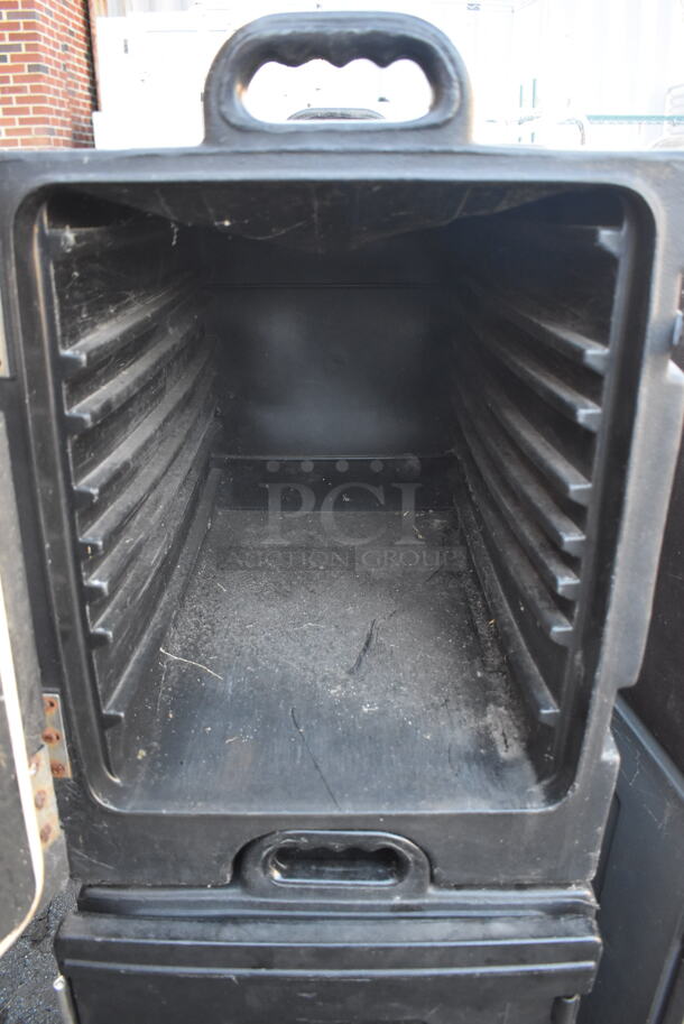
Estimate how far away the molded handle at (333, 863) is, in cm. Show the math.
Edge pixels: (238, 863), (430, 865)
Actual size ~ 15.1 cm
Size in the image = sqrt((430 - 238)**2 + (865 - 863)**2) = 192 px
Focal length ~ 770 px
Depth = focal length * actual size / size in the image = 770 * 15.1 / 192 = 60.6 cm
